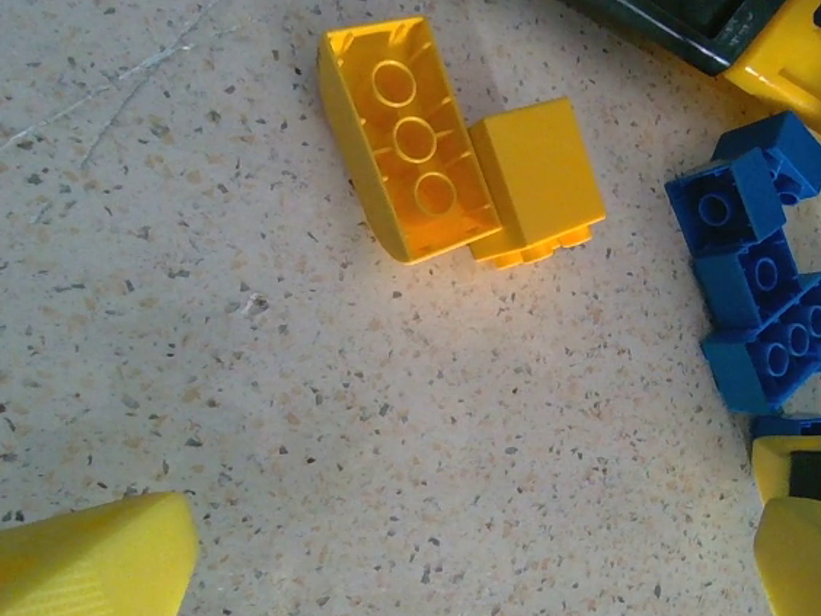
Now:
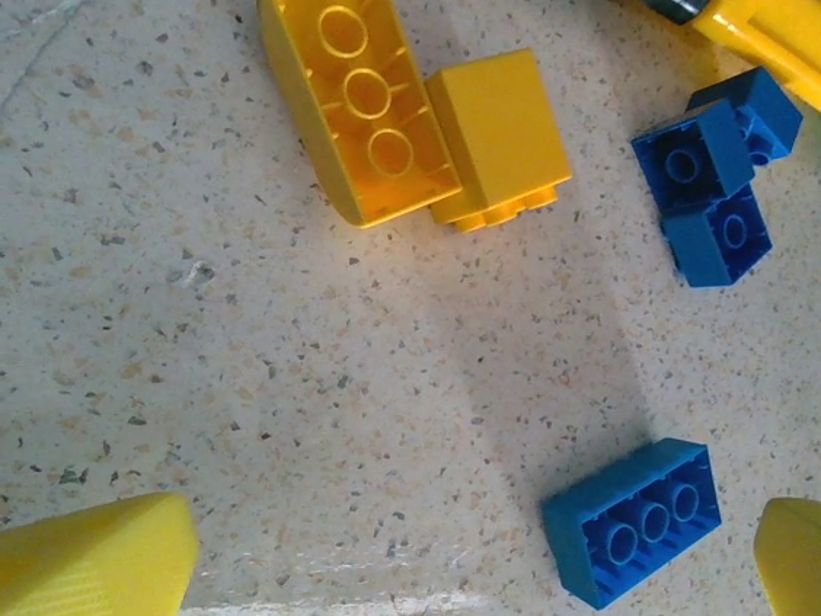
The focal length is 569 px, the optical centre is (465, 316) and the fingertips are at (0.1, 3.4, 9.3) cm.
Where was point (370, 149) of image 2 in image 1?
[416, 191]
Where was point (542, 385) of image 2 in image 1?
[574, 416]
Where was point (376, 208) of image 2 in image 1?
[420, 246]
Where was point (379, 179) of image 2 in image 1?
[424, 219]
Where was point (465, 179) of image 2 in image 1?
[504, 219]
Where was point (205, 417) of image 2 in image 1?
[256, 440]
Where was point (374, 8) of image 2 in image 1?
[422, 60]
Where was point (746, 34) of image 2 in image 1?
[776, 84]
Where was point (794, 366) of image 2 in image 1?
out of view
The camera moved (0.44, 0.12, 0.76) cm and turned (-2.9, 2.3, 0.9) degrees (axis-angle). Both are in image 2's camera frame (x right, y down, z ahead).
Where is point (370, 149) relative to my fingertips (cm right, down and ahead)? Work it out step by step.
In image 1: (416, 191)
Lens distortion: small
Without the rotation = (416, 191) rotated by (2.9, -2.3, -0.9) degrees = (390, 161)
Shift in x = 390 - 370 = 20 px
Pixels from centre = 390 - 465 = -75 px
Depth = (focal length * move right - pixels from centre * move ahead) / shift = (569 * 0.44 - (-75) * 0.76) / 20 = (250.36 - (-57)) / 20 = 307.36 / 20 = 15.4 cm
Right of the camera = (x - centre x) * depth / focal length = (370 - 465) * 15.4 / 569 = -2.6 cm
Down from the camera = (y - centre y) * depth / focal length = (149 - 316) * 15.4 / 569 = -4.5 cm
From the fingertips = (right, down, depth) - fingertips = (-2.6, -4.5, 15.4) - (0.1, 3.4, 9.3) = (-2.7, -7.9, 6.1) cm
Between the fingers? no
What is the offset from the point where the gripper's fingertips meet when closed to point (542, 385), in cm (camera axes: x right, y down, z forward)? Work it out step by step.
In image 1: (574, 416)
Lens distortion: small
Without the rotation = (574, 416) rotated by (2.9, -2.3, -0.9) degrees = (551, 384)
Shift in x = 551 - 542 = 9 px, too small to triangulate
Depth by eye: about 19.9 cm
Right of the camera = (x - centre x) * depth / focal length = (542 - 465) * 19.9 / 569 = 2.7 cm
Down from the camera = (y - centre y) * depth / focal length = (385 - 316) * 19.9 / 569 = 2.4 cm
From the fingertips = (right, down, depth) - fingertips = (2.7, 2.4, 19.9) - (0.1, 3.4, 9.3) = (2.6, -1.0, 10.6) cm
Between the fingers? no
